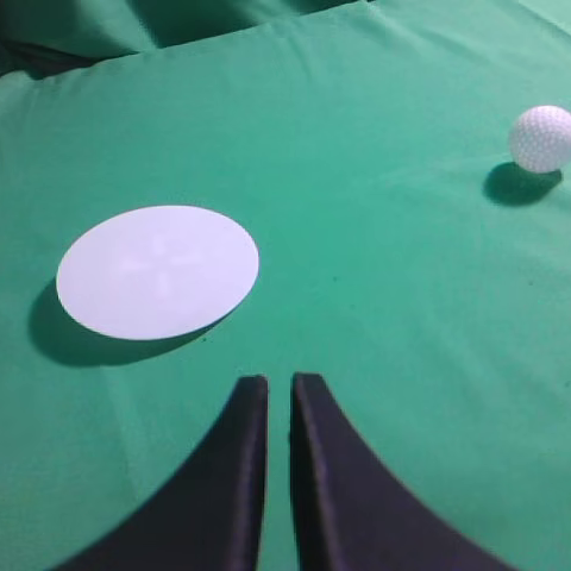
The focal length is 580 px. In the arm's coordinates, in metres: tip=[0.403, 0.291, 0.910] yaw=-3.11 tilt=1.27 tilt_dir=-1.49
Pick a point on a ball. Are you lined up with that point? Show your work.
Ball: at (545, 137)
Going straight down, the gripper lands: below the picture
Offset right in the picture ≈ 0.146 m
Offset up in the picture ≈ 0.245 m
Picture right, in the arm's axes = (cos(yaw), sin(yaw)) = (cos(-3.11), sin(-3.11)) = (-1.000, -0.032)
Picture up, in the arm's axes = (-sin(yaw), cos(yaw)) = (0.032, -1.000)
Move = offset right × picture right + offset up × picture up = 0.146 × (-1.000, -0.032) + 0.245 × (0.032, -1.000) = (-0.138, -0.250) m
New position = tip + move = (0.403, 0.291) + (-0.138, -0.250) = (0.265, 0.041) m
Distance to move = √((-0.138)² + (-0.250)²) = 0.286 m
Lined up (within 0.02 m)? 0.286 ≥ 0.02, so no
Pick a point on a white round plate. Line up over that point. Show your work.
White round plate: at (158, 273)
Going straight down, the gripper lands: below the picture
Offset right in the picture ≈ -0.089 m
Offset up in the picture ≈ 0.194 m
Picture right, in the arm's axes = (cos(yaw), sin(yaw)) = (cos(-3.11), sin(-3.11)) = (-1.000, -0.032)
Picture up, in the arm's axes = (-sin(yaw), cos(yaw)) = (0.032, -1.000)
Move = offset right × picture right + offset up × picture up = -0.089 × (-1.000, -0.032) + 0.194 × (0.032, -1.000) = (0.095, -0.191) m
New position = tip + move = (0.403, 0.291) + (0.095, -0.191) = (0.498, 0.100) m
Distance to move = √(0.095² + (-0.191)²) = 0.213 m
Lined up before the move (within 0.02 m)? 0.213 ≥ 0.02, so no
